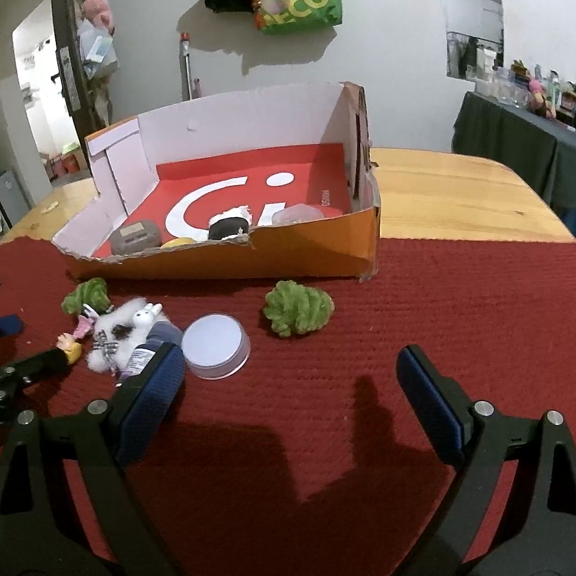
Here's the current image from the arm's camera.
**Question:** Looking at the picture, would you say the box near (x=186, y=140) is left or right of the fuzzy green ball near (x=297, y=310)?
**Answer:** left

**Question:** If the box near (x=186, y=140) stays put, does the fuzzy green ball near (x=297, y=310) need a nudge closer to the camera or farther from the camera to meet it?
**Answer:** farther

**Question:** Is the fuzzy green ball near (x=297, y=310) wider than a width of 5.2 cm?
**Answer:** no

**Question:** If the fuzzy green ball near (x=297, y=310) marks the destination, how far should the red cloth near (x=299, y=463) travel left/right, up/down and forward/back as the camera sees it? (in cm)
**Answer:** left by 0.0, then up by 6.2, then forward by 4.2

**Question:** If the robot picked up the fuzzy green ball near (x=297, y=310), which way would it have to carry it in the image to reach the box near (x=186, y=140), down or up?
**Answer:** up

